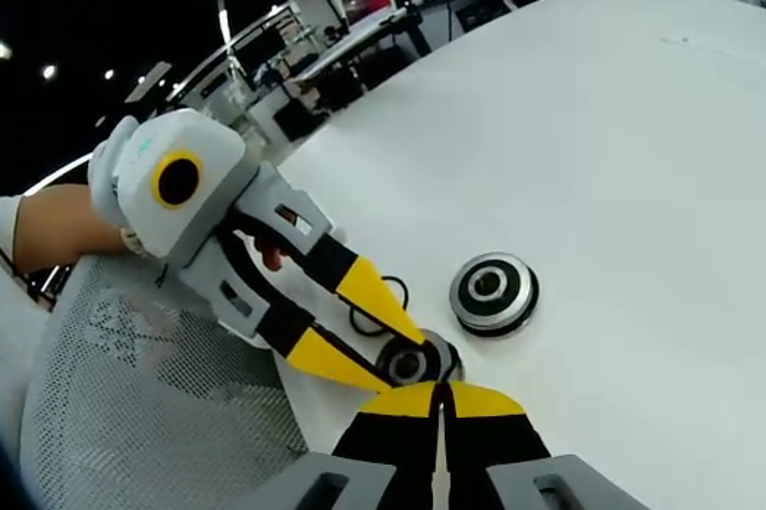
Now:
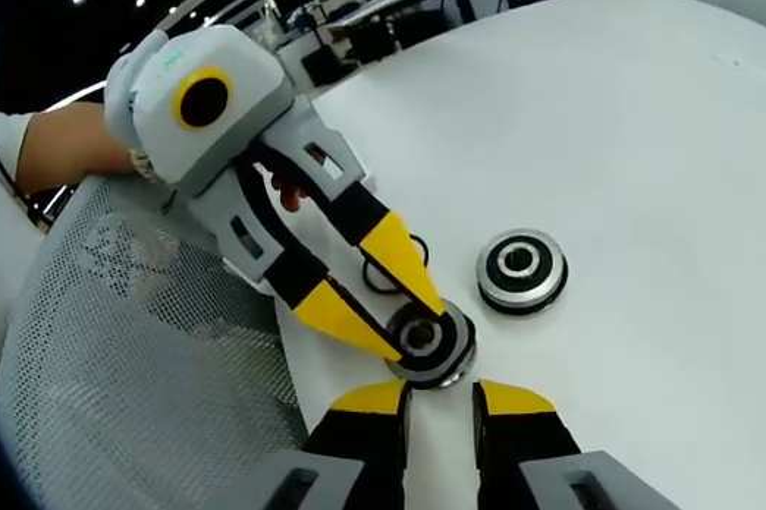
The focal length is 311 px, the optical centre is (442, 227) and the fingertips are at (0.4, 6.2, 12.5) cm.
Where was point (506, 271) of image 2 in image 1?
[478, 297]
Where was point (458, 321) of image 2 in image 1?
[441, 348]
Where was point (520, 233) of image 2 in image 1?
[486, 258]
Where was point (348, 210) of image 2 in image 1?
[321, 261]
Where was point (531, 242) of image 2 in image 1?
[498, 265]
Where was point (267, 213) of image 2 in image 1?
[252, 274]
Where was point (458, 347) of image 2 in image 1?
[443, 371]
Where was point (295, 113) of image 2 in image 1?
[262, 180]
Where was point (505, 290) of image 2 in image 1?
[479, 315]
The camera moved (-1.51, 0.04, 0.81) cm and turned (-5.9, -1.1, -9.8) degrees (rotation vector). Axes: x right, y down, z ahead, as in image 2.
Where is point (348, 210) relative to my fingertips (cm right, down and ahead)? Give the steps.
In image 1: (321, 261)
Lens distortion: too large to triangulate
Depth by eye ≈ 13.3 cm
Right of the camera ≈ -4.2 cm
Down from the camera ≈ -0.8 cm
Offset = (right, down, depth) - fingertips = (-4.2, -0.8, 13.3) - (0.4, 6.2, 12.5) = (-4.6, -7.0, 0.8) cm
Between the fingers? no
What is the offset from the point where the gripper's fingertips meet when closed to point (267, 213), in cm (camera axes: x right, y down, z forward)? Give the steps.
In image 1: (252, 274)
Lens distortion: too large to triangulate
Depth by eye ≈ 13.9 cm
Right of the camera ≈ -8.8 cm
Down from the camera ≈ -0.7 cm
Offset = (right, down, depth) - fingertips = (-8.8, -0.7, 13.9) - (0.4, 6.2, 12.5) = (-9.2, -6.9, 1.4) cm
Between the fingers? no
